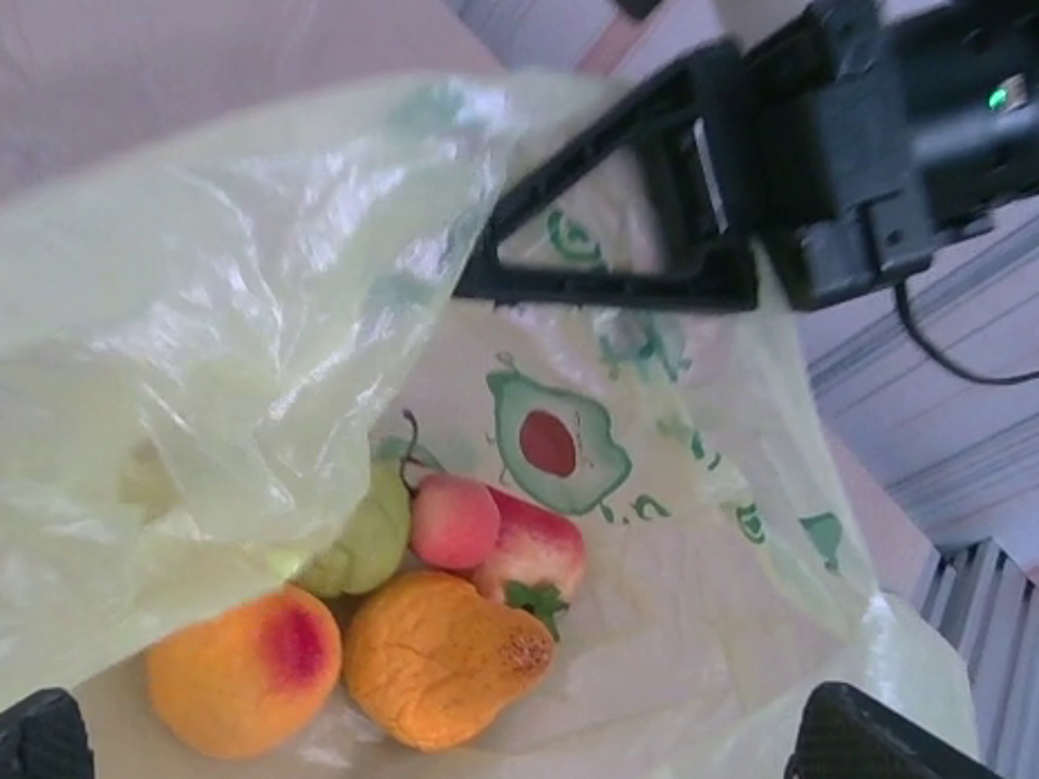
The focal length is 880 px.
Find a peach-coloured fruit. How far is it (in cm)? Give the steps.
Pixel: (242, 672)
Opposite edges: (160, 716), (340, 641)
Size in pixels = sqrt((340 - 160)^2 + (716 - 641)^2) = 195 px
Real size: about 6.6 cm
Distance from the camera = focal length * real size / size in pixels = 880 * 6.6 / 195 = 29.8 cm
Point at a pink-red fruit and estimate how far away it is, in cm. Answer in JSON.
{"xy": [487, 529], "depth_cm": 35.9}
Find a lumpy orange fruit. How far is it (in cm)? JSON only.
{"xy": [444, 659], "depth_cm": 32.4}
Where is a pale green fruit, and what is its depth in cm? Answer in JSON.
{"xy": [366, 545], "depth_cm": 33.6}
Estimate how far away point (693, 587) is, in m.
0.479
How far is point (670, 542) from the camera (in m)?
0.487
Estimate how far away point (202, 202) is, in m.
0.183
